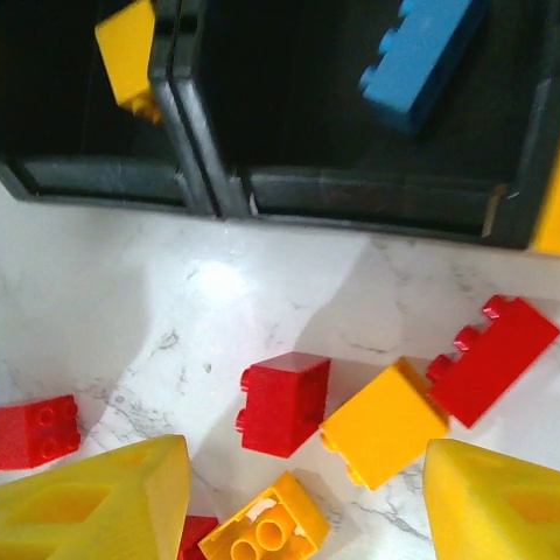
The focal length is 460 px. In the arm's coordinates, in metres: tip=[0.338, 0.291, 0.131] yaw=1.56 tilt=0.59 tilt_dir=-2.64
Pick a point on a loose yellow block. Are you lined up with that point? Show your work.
Loose yellow block: pixel (384, 422)
Where the gripper would land: (377, 397)
Error right in the image ≈ 0.002 m
Error up in the image ≈ -0.009 m
Image right, in the arm's axes = (cos(yaw), sin(yaw)) = (cos(1.56), sin(1.56)) = (0.011, 1.000)
Image up, in the arm's axes = (-sin(yaw), cos(yaw)) = (-1.000, 0.011)
Move = error right × image right + error up × image up = 0.002 × (0.011, 1.000) + (-0.009) × (-1.000, 0.011) = (0.009, 0.002) m
New position = tip + move = (0.338, 0.291) + (0.009, 0.002) = (0.347, 0.293) m
Length of the move = √(0.009² + 0.002²) = 0.009 m
Lined up (within 0.02 m)? 0.009 < 0.02, so yes
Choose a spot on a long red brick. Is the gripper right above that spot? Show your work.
Long red brick: pixel (494, 356)
Where the gripper would land: (377, 397)
Error right in the image ≈ 0.041 m
Error up in the image ≈ 0.016 m
Image right, in the arm's axes = (cos(yaw), sin(yaw)) = (cos(1.56), sin(1.56)) = (0.011, 1.000)
Image up, in the arm's axes = (-sin(yaw), cos(yaw)) = (-1.000, 0.011)
Move = error right × image right + error up × image up = 0.041 × (0.011, 1.000) + 0.016 × (-1.000, 0.011) = (-0.016, 0.041) m
New position = tip + move = (0.338, 0.291) + (-0.016, 0.041) = (0.322, 0.332) m
Length of the move = √((-0.016)² + 0.041²) = 0.044 m
Lined up (within 0.02 m)? 0.044 ≥ 0.02, so no
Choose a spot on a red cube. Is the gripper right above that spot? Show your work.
Red cube: pixel (281, 403)
Where the gripper would land: (377, 397)
Error right in the image ≈ -0.033 m
Error up in the image ≈ -0.001 m
Image right, in the arm's axes = (cos(yaw), sin(yaw)) = (cos(1.56), sin(1.56)) = (0.011, 1.000)
Image up, in the arm's axes = (-sin(yaw), cos(yaw)) = (-1.000, 0.011)
Move = error right × image right + error up × image up = -0.033 × (0.011, 1.000) + (-0.001) × (-1.000, 0.011) = (0.001, -0.033) m
New position = tip + move = (0.338, 0.291) + (0.001, -0.033) = (0.339, 0.258) m
Length of the move = √(0.001² + (-0.033)²) = 0.033 m
Lined up (within 0.02 m)? 0.033 ≥ 0.02, so no
